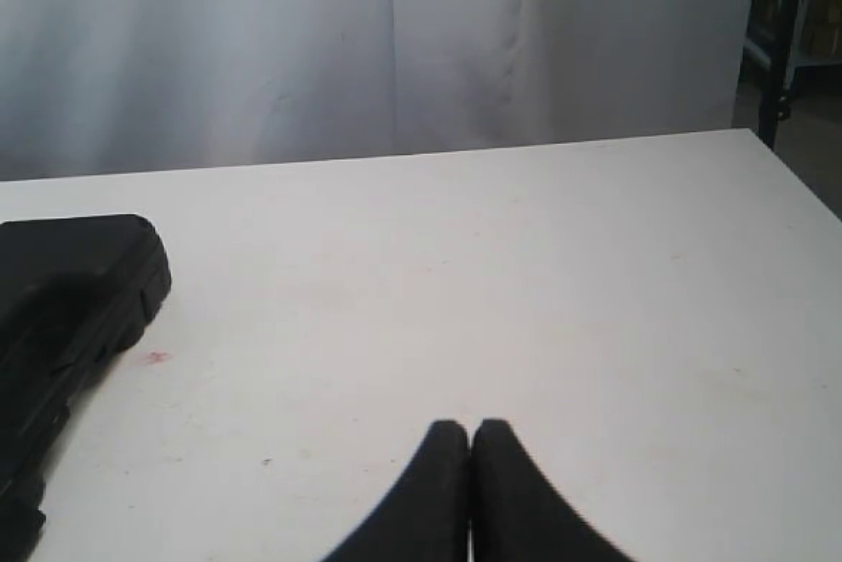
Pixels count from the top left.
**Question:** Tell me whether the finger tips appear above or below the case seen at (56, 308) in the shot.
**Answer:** below

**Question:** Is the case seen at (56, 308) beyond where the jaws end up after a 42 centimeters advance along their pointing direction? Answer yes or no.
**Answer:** no

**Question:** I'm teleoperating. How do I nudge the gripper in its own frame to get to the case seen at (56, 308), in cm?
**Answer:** 23 centimeters to the left, 7 centimeters down and 29 centimeters forward

